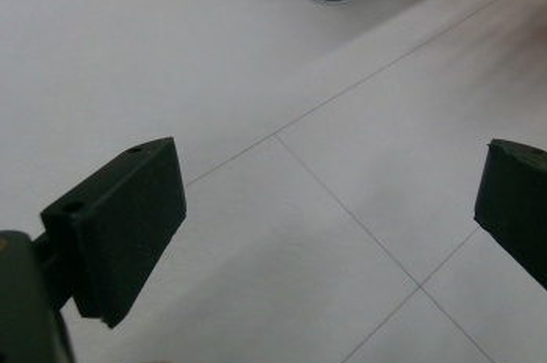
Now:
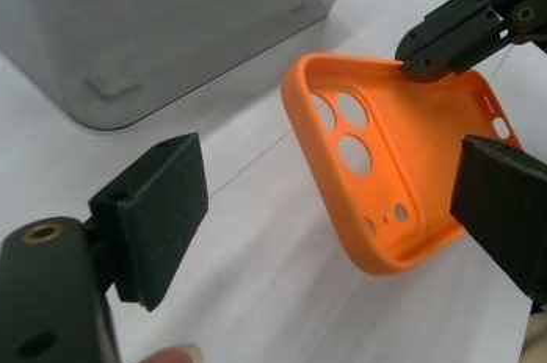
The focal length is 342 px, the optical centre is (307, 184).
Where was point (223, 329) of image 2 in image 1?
[439, 138]
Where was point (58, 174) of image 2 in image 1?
[300, 27]
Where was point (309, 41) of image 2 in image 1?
out of view
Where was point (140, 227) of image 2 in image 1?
on the gripper
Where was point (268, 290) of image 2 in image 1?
[479, 117]
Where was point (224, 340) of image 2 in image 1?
[441, 146]
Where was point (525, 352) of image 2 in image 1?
out of view
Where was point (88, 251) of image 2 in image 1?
on the gripper
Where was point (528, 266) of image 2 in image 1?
on the gripper
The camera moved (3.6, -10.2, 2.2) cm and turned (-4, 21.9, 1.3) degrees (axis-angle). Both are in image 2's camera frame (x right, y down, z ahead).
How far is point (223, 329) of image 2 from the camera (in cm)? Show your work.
Match in image 1: (439, 138)
Lens distortion: small
Without the rotation = (439, 138) rotated by (4, -21.9, -1.3) degrees = (302, 116)
Disparity in y = 116 - 329 = -213 px
Pixels from centre = 116 - 184 = -68 px
Depth = (focal length × move down - pixels from centre × move ahead) / disparity = (342 × (-10.2) - (-68) × 2.2) / (-213) = (-3488.4 - (-149.6)) / (-213) = -3338.8 / (-213) = 15.7 cm
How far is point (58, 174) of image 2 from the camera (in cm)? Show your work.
Match in image 1: (300, 27)
Lens distortion: small
Without the rotation = (300, 27) rotated by (4, -21.9, -1.3) degrees = (154, -17)
Disparity in y = -17 - 174 = -191 px
Pixels from centre = -17 - 184 = -201 px
Depth = (focal length × move down - pixels from centre × move ahead) / disparity = (342 × (-10.2) - (-201) × 2.2) / (-191) = (-3488.4 - (-442.2)) / (-191) = -3046.2 / (-191) = 15.9 cm
